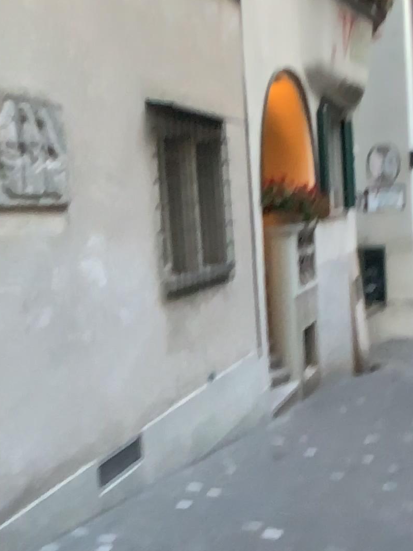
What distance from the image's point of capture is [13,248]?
4.34 metres

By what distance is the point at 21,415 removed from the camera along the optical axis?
4.41 m

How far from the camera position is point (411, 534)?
480 cm

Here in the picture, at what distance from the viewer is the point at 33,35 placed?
4.57 m

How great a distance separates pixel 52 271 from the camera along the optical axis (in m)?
4.70

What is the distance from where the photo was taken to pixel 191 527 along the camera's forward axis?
16.1ft

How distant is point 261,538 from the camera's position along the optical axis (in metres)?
4.73

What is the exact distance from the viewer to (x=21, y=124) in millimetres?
4451

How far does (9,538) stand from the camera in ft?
14.2
